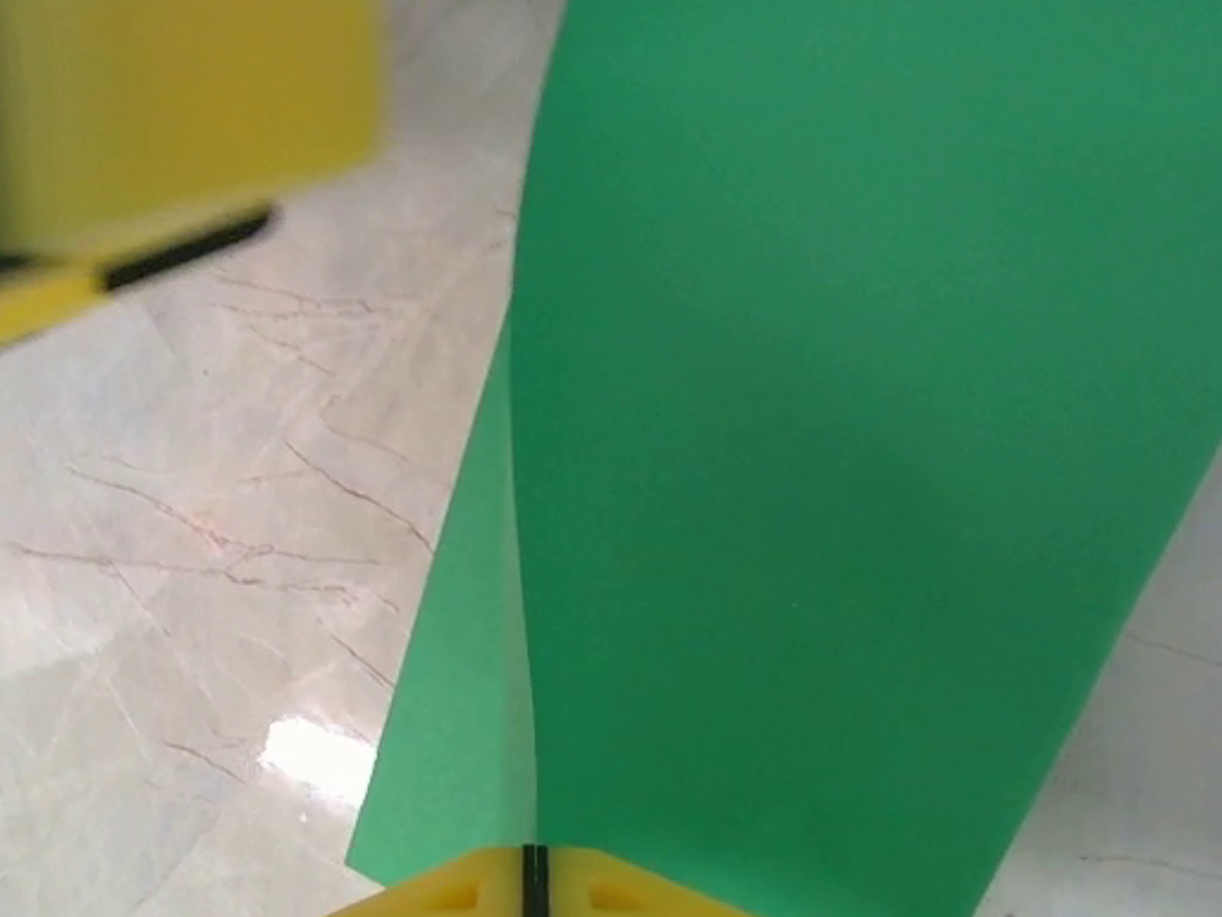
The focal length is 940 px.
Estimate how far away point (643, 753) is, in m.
0.139
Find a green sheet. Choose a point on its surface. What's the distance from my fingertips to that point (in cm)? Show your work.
Where the fingertips would meet: at (538, 899), depth ≈ 9.3 cm
Green sheet: at (908, 273), depth ≈ 12.2 cm
Ahead = object depth - fingertip depth = 12.2 - 9.3 = 2.9 cm
Right of the fingertips ≈ 4.9 cm
Down from the fingertips ≈ -7.1 cm
Straight-line distance = √(ahead² + right² + down²) = √(2.9² + 4.9² + (-7.1)²) = 9.1 cm
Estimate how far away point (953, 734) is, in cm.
12.3
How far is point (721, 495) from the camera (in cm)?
13.2
